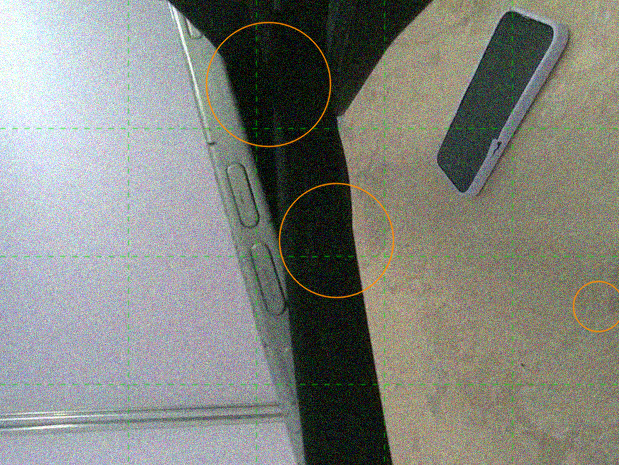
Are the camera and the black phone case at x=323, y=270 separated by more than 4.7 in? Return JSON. {"result": false}
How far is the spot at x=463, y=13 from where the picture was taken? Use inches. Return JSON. {"result_in": 15.3}
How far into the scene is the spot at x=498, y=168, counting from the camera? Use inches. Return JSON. {"result_in": 12.9}
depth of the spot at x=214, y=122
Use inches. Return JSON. {"result_in": 2.8}
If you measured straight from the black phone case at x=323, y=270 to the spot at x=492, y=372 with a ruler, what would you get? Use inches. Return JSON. {"result_in": 12.6}
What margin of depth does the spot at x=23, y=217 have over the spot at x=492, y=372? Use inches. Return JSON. {"result_in": 14.6}
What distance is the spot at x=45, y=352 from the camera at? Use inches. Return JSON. {"result_in": 27.4}
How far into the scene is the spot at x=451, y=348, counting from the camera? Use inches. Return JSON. {"result_in": 14.6}
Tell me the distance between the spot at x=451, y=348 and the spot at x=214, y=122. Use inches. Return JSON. {"result_in": 14.5}
